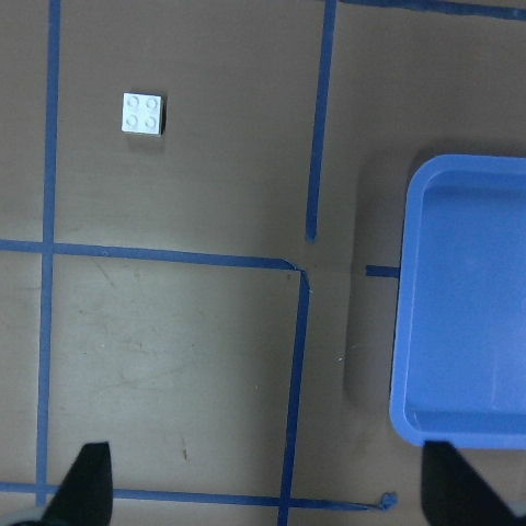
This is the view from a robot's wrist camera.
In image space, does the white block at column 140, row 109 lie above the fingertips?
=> yes
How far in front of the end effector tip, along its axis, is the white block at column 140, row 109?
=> 30.1 centimetres
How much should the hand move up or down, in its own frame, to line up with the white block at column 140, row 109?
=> 16.0 centimetres up
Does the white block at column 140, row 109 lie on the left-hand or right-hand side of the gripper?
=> left
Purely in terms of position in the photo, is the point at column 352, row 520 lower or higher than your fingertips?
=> lower
